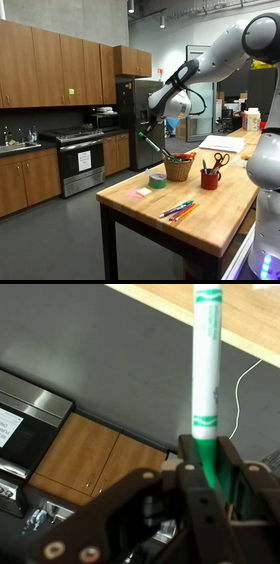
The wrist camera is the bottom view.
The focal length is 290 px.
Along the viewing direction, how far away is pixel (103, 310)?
Around 1.61 m.
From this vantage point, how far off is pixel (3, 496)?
Around 2.11 m.
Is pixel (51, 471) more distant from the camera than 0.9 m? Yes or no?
Yes.
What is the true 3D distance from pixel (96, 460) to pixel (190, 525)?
Around 2.25 m.
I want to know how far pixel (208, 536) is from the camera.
Around 0.08 m.
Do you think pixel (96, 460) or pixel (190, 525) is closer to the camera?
Pixel (190, 525).
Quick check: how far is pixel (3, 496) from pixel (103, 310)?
Around 1.48 m.
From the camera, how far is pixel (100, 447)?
Around 2.36 m.
